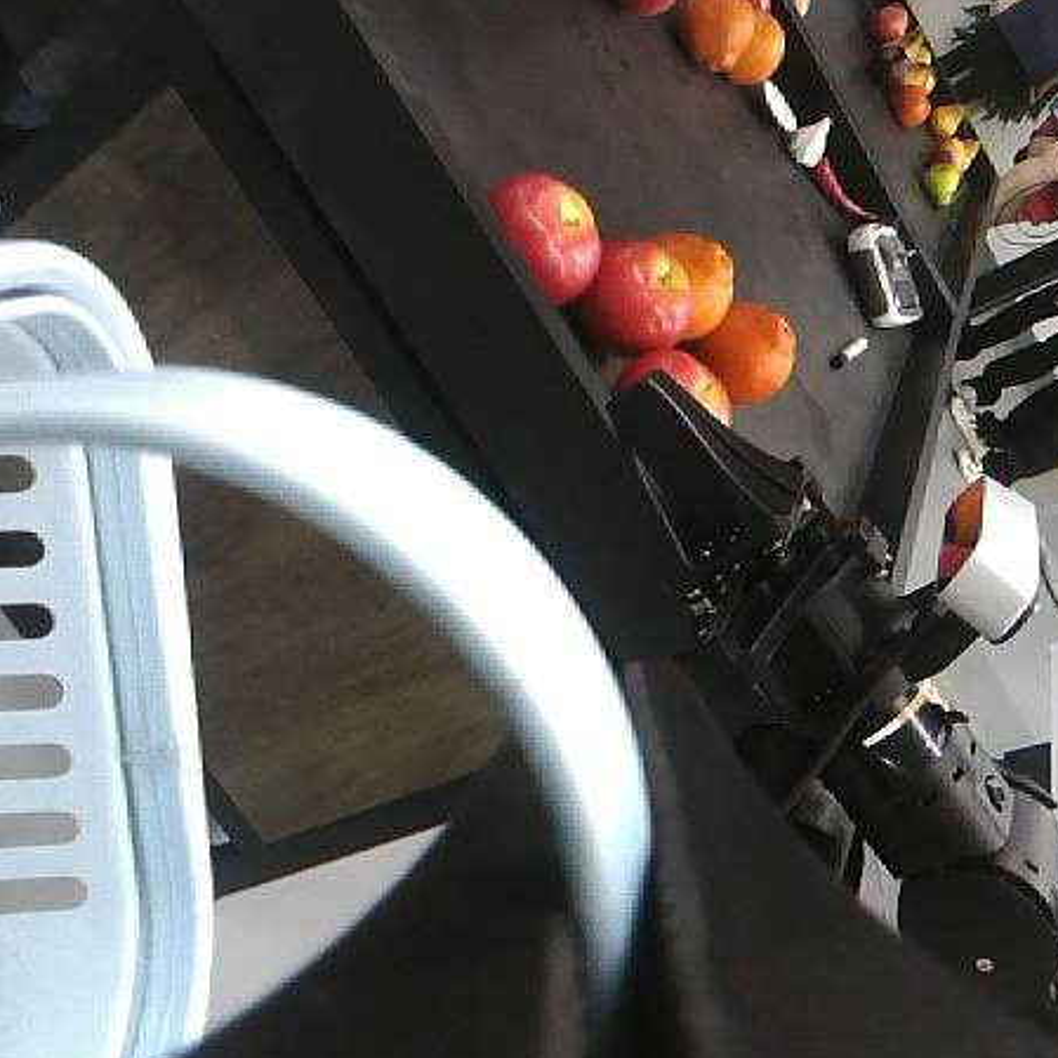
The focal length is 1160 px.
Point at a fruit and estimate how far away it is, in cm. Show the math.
Pixel: (547, 215)
Edge pixels: (518, 173), (589, 284)
Size in the image = sqrt((589 - 518)^2 + (284 - 173)^2) = 132 px
True size: about 9.8 cm
Distance = focal length * true size / size in the image = 1160 * 9.8 / 132 = 86.1 cm
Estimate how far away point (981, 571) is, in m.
0.350
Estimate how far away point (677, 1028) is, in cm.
6.9
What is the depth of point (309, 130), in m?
0.746
